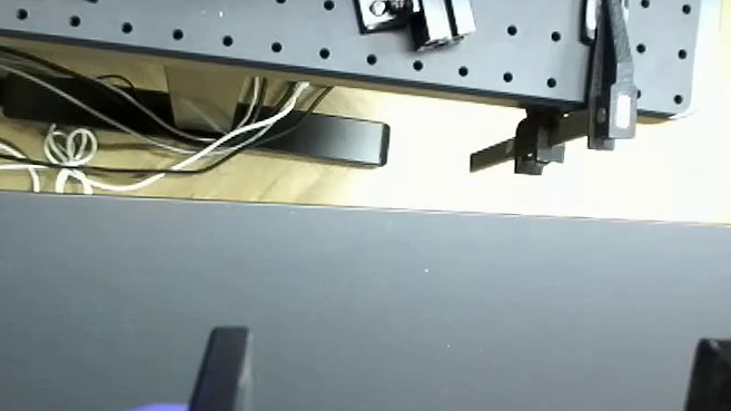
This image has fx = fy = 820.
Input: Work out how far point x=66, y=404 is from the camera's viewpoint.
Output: 0.536 m.
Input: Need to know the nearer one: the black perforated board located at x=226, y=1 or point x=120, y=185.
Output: The black perforated board located at x=226, y=1.
